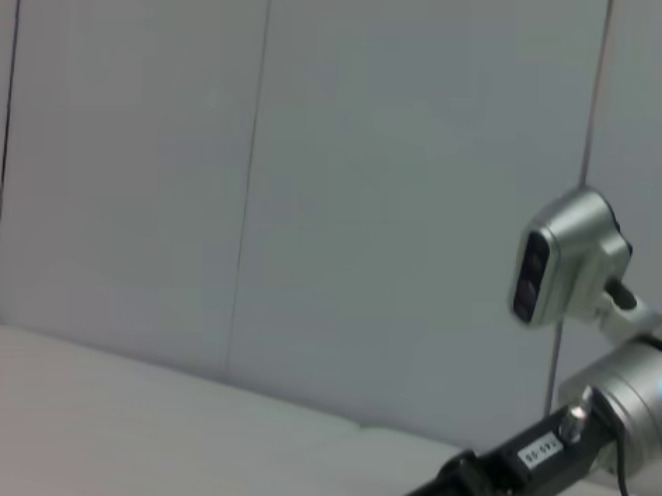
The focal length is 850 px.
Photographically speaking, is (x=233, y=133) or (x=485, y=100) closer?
(x=485, y=100)

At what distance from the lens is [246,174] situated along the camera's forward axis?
103.3 centimetres

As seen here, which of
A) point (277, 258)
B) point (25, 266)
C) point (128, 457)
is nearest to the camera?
point (128, 457)

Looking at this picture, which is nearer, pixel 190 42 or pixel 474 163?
pixel 474 163

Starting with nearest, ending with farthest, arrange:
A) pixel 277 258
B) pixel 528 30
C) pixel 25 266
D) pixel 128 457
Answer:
pixel 128 457, pixel 528 30, pixel 277 258, pixel 25 266

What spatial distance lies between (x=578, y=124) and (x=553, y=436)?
0.47m

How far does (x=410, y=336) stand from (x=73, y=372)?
397 mm

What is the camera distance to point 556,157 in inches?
34.09

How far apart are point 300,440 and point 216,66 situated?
476 mm

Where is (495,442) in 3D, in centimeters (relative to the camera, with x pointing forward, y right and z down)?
(89.5, 17.3, 20.4)

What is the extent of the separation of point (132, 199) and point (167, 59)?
18.4 cm

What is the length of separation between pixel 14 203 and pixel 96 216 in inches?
5.65

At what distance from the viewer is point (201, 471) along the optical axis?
713mm

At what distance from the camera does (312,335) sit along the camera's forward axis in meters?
0.99

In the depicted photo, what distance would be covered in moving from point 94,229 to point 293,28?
1.249 feet

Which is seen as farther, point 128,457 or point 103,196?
point 103,196

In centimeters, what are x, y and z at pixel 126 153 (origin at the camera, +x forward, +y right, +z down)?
(111.3, -26.4, -12.3)

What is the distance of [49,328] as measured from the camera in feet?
3.86

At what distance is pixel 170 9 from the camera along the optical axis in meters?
1.08

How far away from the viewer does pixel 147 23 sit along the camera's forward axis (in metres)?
1.10

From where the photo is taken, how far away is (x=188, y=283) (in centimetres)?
107.3

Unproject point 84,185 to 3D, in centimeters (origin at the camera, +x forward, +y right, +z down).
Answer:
(114.5, -32.8, -8.3)

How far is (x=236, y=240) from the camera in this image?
1040 millimetres
